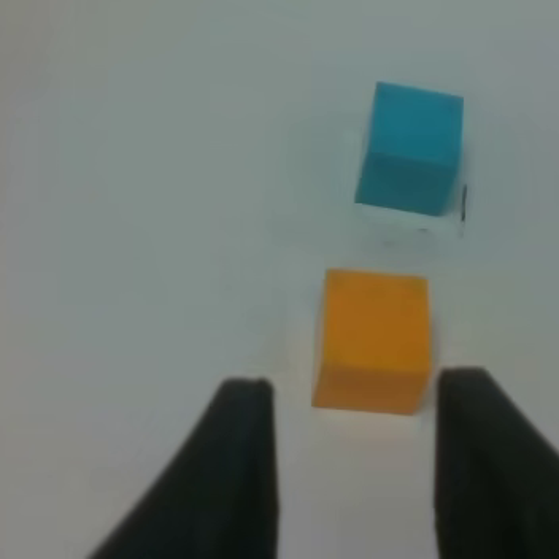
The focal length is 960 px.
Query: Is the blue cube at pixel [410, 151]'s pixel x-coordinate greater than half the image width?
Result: yes
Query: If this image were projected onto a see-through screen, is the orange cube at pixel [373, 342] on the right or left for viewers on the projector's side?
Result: right
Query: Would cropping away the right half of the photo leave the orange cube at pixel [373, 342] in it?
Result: no
